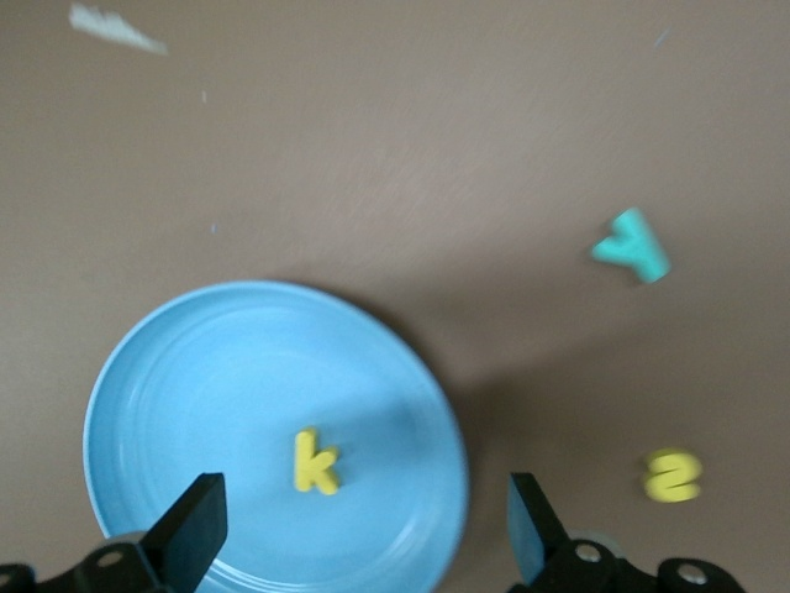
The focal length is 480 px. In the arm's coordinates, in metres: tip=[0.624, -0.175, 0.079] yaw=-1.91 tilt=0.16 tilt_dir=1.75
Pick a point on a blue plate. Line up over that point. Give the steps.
Blue plate: pixel (210, 388)
Where the gripper would land: (397, 404)
Offset right in the picture ≈ -0.102 m
Offset up in the picture ≈ 0.003 m
Picture right, in the arm's axes = (cos(yaw), sin(yaw)) = (cos(-1.91), sin(-1.91)) = (-0.333, -0.943)
Picture up, in the arm's axes = (-sin(yaw), cos(yaw)) = (0.943, -0.333)
Move = offset right × picture right + offset up × picture up = -0.102 × (-0.333, -0.943) + 0.003 × (0.943, -0.333) = (0.037, 0.095) m
Goal = tip + move = (0.624, -0.175) + (0.037, 0.095) = (0.661, -0.080) m
Length of the move = √(0.037² + 0.095²) = 0.102 m
Already lined up (within 0.02 m)? 0.102 ≥ 0.02, so no
